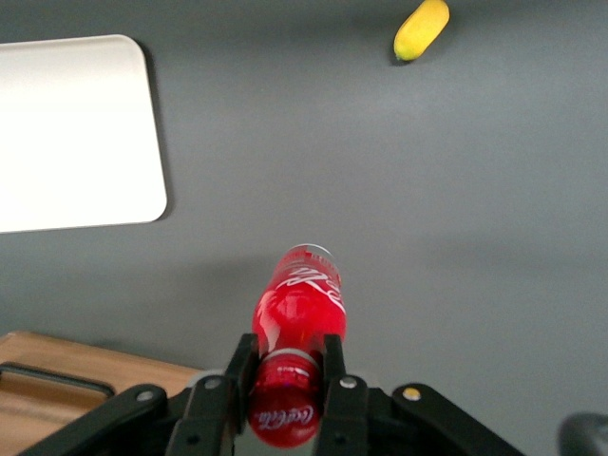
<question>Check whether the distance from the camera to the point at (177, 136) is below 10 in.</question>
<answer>No</answer>
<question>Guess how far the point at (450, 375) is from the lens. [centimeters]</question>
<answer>Somewhere near 62.5 cm.</answer>
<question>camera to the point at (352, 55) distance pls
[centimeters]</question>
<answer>I'd say 51.4 cm.</answer>
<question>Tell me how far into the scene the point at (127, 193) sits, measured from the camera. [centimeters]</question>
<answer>Estimated at 55.0 cm.</answer>
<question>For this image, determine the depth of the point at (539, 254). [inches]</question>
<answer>Roughly 22.8 in.</answer>
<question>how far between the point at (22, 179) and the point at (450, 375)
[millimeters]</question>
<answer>About 753 mm apart.</answer>
